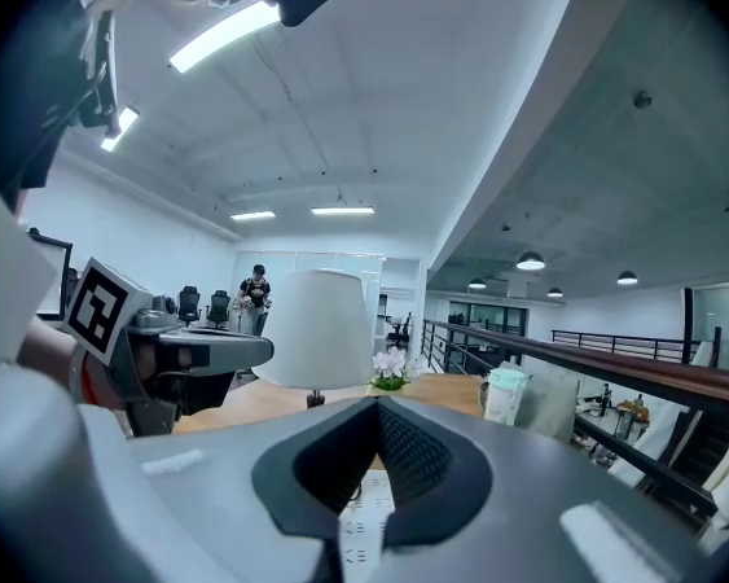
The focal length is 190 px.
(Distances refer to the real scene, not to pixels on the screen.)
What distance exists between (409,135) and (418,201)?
1602 millimetres

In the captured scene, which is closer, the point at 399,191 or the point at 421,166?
the point at 421,166

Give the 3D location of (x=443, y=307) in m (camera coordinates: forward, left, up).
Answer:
(5.297, -2.250, -0.456)

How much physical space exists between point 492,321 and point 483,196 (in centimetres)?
462.2

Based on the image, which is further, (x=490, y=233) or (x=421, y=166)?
(x=490, y=233)

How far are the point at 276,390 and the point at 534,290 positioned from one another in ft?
21.884

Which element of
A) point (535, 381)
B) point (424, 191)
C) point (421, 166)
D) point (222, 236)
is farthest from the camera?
point (222, 236)

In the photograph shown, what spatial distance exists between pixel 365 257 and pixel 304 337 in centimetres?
411.4

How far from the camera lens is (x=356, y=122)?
2.267m

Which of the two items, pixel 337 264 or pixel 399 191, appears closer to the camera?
pixel 399 191

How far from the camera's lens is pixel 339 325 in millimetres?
277

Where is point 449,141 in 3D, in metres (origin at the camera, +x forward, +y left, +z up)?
(2.236, -1.161, 2.126)

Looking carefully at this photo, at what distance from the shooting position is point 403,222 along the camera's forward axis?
424.0cm

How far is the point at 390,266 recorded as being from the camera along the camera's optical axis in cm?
451.5

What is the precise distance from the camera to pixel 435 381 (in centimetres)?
81.0

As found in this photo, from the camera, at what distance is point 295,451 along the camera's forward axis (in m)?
0.049

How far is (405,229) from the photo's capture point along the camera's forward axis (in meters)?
4.243

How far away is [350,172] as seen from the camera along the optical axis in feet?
10.989

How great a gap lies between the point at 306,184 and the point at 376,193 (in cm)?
149.0

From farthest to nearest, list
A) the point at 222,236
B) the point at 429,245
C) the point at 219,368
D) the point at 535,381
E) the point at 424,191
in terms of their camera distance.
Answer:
the point at 222,236 > the point at 429,245 > the point at 424,191 > the point at 535,381 > the point at 219,368

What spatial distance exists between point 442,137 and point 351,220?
2.728 meters

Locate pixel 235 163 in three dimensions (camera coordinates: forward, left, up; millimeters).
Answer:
(3187, 2610, 2549)

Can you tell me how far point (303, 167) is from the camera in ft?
10.922
